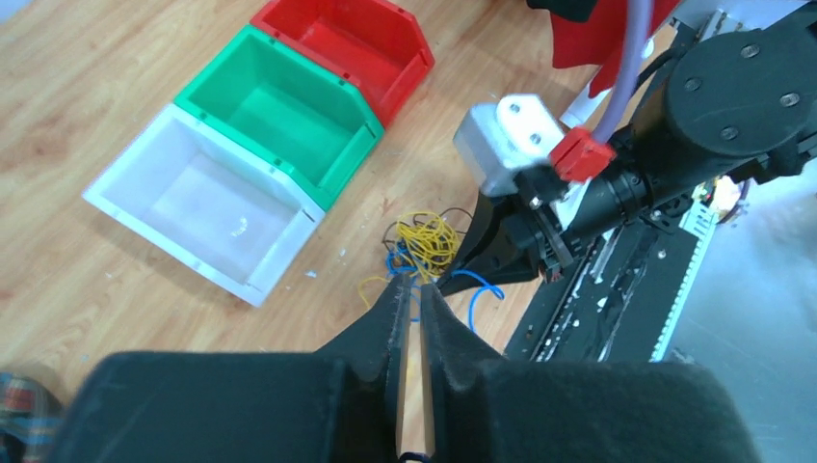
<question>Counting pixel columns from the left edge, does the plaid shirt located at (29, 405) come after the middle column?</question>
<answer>No</answer>
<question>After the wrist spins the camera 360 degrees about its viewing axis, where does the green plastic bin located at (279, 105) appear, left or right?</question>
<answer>Left</answer>
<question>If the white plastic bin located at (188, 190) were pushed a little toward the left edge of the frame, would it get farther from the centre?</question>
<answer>Yes</answer>
